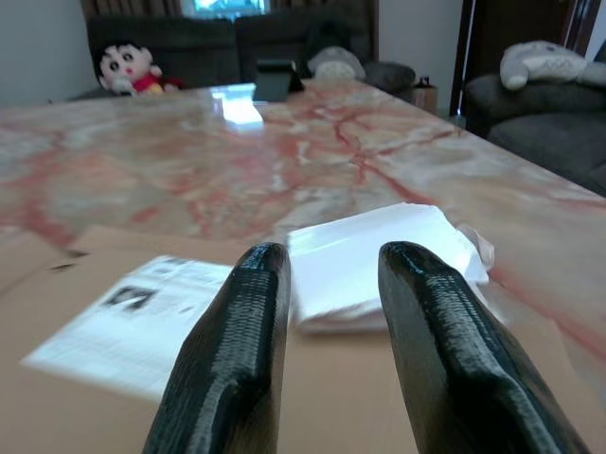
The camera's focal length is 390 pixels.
closer to viewer the spot at pixel (258,331) vs the spot at pixel (418,200):
The spot at pixel (258,331).
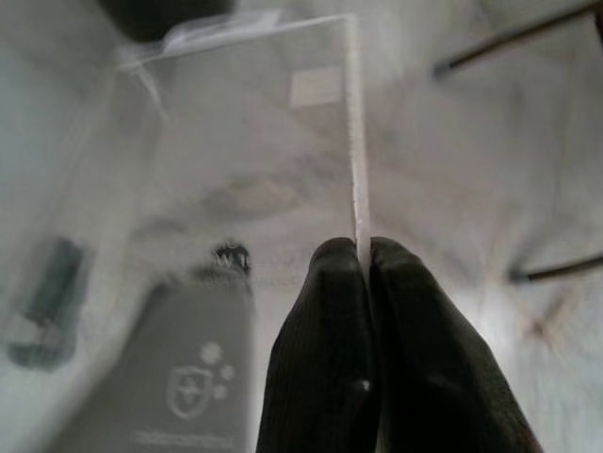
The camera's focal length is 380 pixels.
closer to viewer the spot at pixel (284,201) vs the spot at pixel (541,230):
The spot at pixel (284,201).
